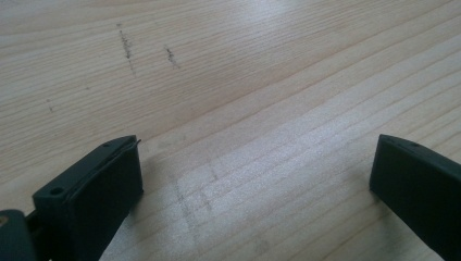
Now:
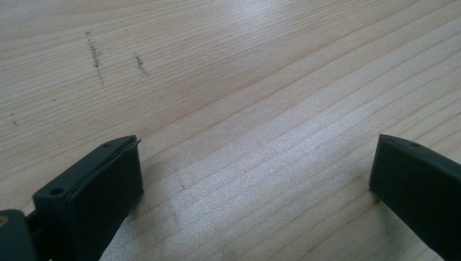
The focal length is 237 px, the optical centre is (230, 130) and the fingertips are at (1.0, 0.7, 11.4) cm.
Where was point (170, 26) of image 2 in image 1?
[199, 20]
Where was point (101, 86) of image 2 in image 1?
[133, 76]
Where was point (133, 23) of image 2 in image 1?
[162, 16]
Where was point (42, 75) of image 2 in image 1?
[76, 64]
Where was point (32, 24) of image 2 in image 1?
[65, 15]
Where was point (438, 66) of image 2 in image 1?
out of view
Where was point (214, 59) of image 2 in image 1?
[244, 53]
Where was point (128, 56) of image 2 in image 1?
[159, 48]
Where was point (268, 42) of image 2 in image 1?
[297, 39]
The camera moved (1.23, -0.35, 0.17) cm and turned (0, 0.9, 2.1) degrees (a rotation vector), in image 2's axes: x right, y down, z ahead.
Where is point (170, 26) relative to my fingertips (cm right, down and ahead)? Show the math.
Match in image 1: (199, 20)
Lens distortion: small
Corrected for the turn = (199, 20) rotated by (0, -0.9, -2.1) degrees = (191, 21)
Parallax in x = 191 - 170 = 21 px
Pixels from centre = 191 - 230 = -39 px
Depth = (focal length · move right - pixels from centre · move ahead) / parallax = (237 · 1.23 - (-39) · 0.17) / 21 = (291.51 - (-6.63)) / 21 = 298.14 / 21 = 14.2 cm
Right of the camera = (x - centre x) · depth / focal length = (170 - 230) · 14.2 / 237 = -3.6 cm
Down from the camera = (y - centre y) · depth / focal length = (26 - 130) · 14.2 / 237 = -6.2 cm
From the fingertips = (right, down, depth) - fingertips = (-3.6, -6.2, 14.2) - (1.0, 0.7, 11.4) = (-4.6, -6.9, 2.8) cm
Would the fingertips close on that exact spot? no
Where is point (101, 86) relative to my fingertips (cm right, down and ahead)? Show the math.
Match in image 1: (133, 76)
Lens distortion: small
Corrected for the turn = (133, 76) rotated by (0, -0.9, -2.1) degrees = (127, 79)
Parallax in x = 127 - 101 = 26 px
Pixels from centre = 127 - 230 = -103 px
Depth = (focal length · move right - pixels from centre · move ahead) / parallax = (237 · 1.23 - (-103) · 0.17) / 26 = (291.51 - (-17.51)) / 26 = 309.02 / 26 = 11.9 cm
Right of the camera = (x - centre x) · depth / focal length = (101 - 230) · 11.9 / 237 = -6.5 cm
Down from the camera = (y - centre y) · depth / focal length = (86 - 130) · 11.9 / 237 = -2.2 cm
From the fingertips = (right, down, depth) - fingertips = (-6.5, -2.2, 11.9) - (1.0, 0.7, 11.4) = (-7.5, -2.9, 0.5) cm
Would the fingertips close on that exact spot? no
